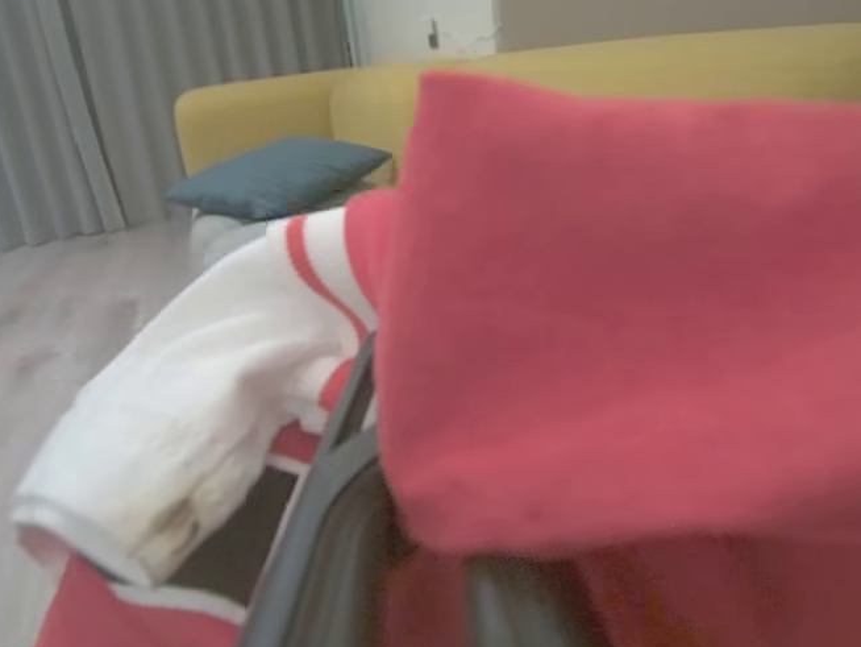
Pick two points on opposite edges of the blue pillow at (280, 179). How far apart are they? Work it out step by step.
True size ≈ 51.2 cm
Endpoints: (196, 208), (373, 149)
Apparent size = √((373 - 196)² + (208 - 149)²) = 187 px
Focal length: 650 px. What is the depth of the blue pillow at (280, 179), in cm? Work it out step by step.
Distance from the camera = focal length × true size / apparent size = 650 × 51.2 / 187 = 178.0 cm
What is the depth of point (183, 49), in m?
3.383
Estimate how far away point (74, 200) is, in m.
3.392
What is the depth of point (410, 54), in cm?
259.8
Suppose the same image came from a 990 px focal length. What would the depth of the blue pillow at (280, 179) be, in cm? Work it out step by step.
Distance from the camera = focal length × true size / apparent size = 990 × 51.2 / 187 = 271.1 cm
